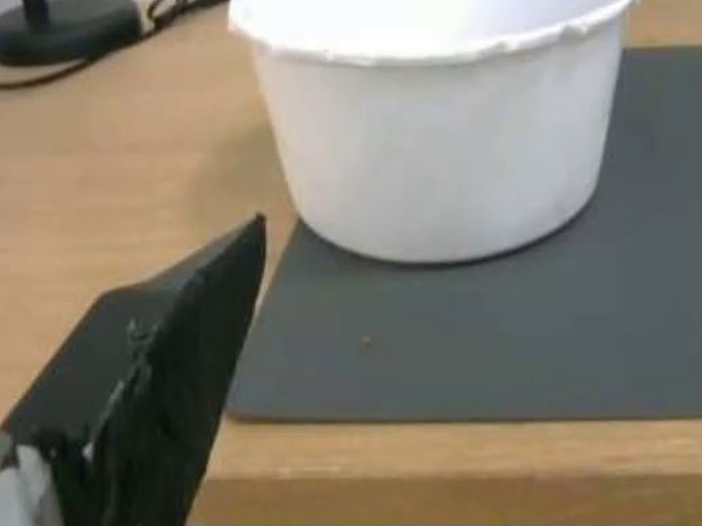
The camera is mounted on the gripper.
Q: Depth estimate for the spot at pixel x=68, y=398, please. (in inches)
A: 3.5in.
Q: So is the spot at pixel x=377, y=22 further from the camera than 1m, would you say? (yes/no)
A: No.
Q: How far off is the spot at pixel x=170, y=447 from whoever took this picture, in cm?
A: 10.0cm.
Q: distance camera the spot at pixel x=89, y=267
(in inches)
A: 16.3in.
